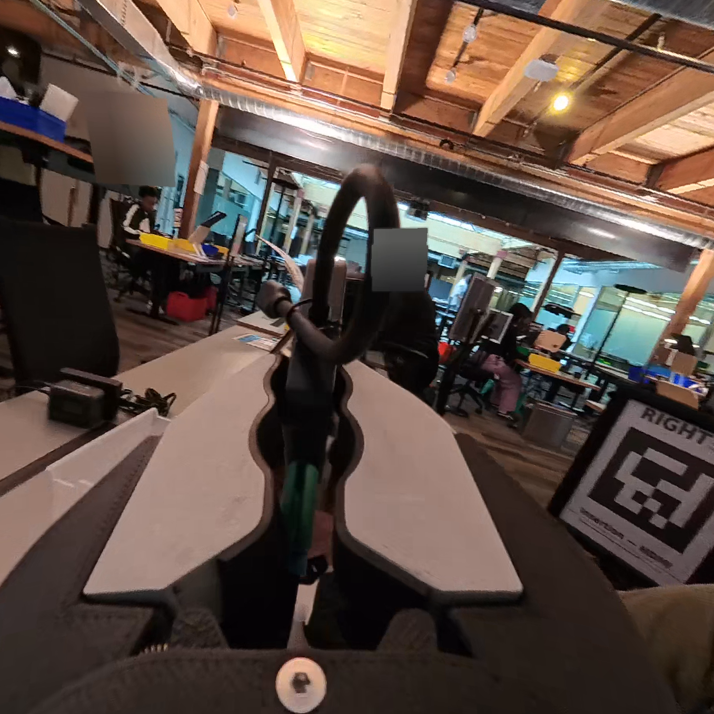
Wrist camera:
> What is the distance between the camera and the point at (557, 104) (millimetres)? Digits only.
4947
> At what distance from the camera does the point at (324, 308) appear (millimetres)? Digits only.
125
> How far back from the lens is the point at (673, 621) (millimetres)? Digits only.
350
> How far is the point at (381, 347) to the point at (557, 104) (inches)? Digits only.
161.3
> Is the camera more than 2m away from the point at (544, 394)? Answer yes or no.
yes
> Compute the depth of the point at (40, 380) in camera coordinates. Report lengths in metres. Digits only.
0.876
